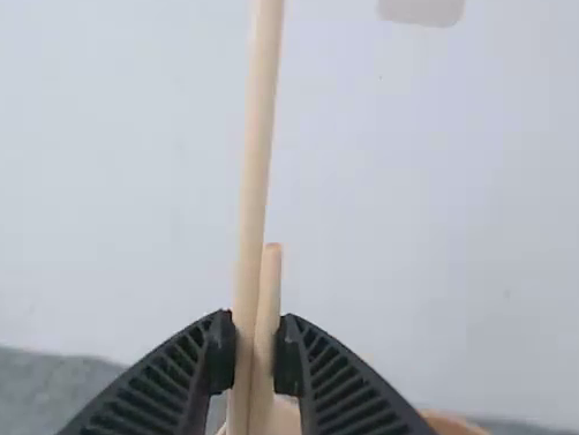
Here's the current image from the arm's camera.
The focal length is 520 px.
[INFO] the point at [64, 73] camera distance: 44 centimetres
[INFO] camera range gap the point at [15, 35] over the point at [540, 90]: 7 centimetres
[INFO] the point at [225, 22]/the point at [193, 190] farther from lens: the point at [193, 190]
